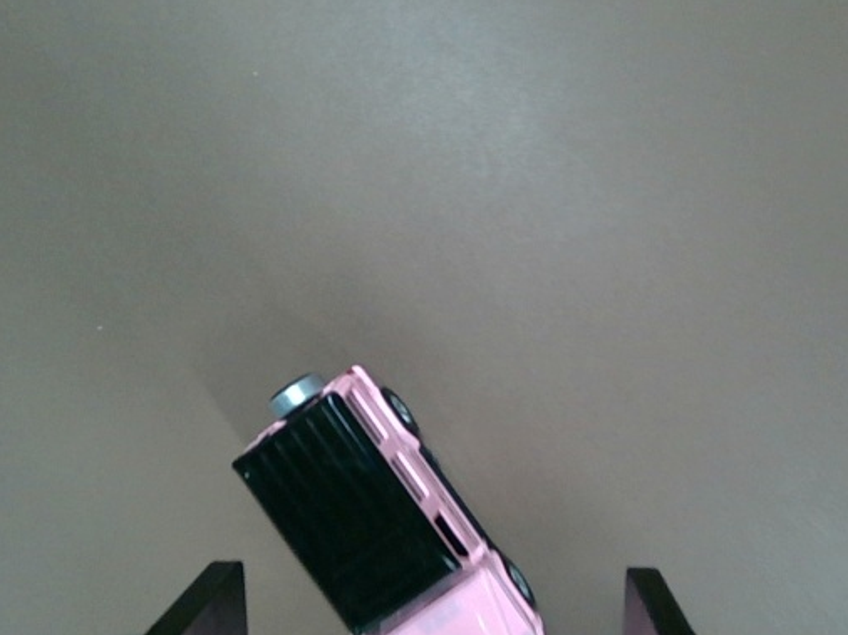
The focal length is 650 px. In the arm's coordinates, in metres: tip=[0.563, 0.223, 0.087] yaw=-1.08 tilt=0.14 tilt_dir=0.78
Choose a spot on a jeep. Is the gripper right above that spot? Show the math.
Jeep: pixel (394, 538)
Spot straight below the gripper: (451, 540)
Error right in the picture ≈ -0.017 m
Error up in the picture ≈ 0.002 m
Picture right, in the arm's axes = (cos(yaw), sin(yaw)) = (cos(-1.08), sin(-1.08)) = (0.471, -0.882)
Picture up, in the arm's axes = (-sin(yaw), cos(yaw)) = (0.882, 0.471)
Move = error right * picture right + error up * picture up = -0.017 * (0.471, -0.882) + 0.002 * (0.882, 0.471) = (-0.006, 0.016) m
New position = tip + move = (0.563, 0.223) + (-0.006, 0.016) = (0.557, 0.239) m
Distance to move = sqrt((-0.006)^2 + 0.016^2) = 0.017 m
Lined up (within 0.02 m)? 0.017 < 0.02, so yes
